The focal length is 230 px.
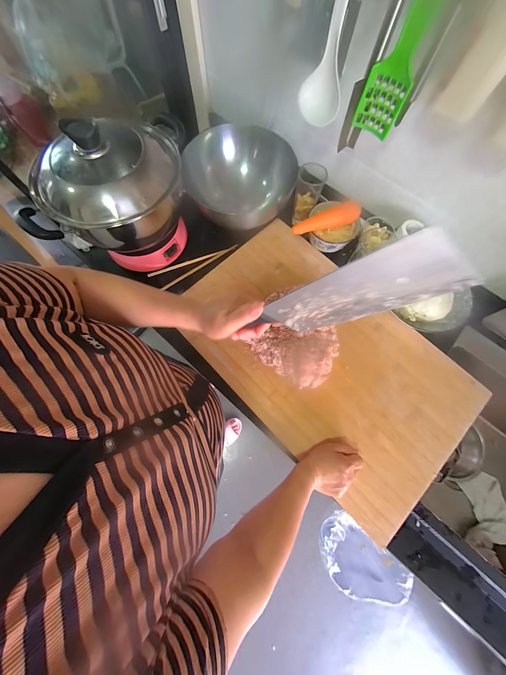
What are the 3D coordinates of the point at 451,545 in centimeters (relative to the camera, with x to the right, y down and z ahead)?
(37.6, 39.3, 43.7)

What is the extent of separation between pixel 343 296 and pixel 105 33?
134.1 cm

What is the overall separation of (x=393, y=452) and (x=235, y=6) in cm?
104.5

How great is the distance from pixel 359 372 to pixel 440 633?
1304 millimetres

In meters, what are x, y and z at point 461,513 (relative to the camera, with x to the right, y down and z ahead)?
(0.535, 0.453, 0.595)

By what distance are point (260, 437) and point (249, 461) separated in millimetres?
116

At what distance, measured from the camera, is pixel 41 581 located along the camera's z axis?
0.401ft

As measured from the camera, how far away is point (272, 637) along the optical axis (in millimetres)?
1052

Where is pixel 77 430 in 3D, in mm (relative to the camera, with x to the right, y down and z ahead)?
(-131, 69, 173)

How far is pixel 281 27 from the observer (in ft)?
1.47

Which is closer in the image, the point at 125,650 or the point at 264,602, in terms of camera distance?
the point at 125,650

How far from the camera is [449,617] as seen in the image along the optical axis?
1004 mm

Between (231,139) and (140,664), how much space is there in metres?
0.78

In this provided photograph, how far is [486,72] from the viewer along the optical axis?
29.7 centimetres

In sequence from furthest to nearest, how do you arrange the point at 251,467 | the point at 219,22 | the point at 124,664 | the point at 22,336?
1. the point at 251,467
2. the point at 219,22
3. the point at 22,336
4. the point at 124,664

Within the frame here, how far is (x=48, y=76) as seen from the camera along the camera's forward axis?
654 millimetres

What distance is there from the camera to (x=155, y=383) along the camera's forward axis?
279mm

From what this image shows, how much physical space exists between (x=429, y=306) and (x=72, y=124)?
0.71 m

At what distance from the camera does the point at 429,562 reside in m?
0.44

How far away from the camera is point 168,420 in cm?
25.7

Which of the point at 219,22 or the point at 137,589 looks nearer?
the point at 137,589

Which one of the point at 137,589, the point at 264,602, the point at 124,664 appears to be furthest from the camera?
the point at 264,602

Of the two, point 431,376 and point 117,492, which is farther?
point 431,376
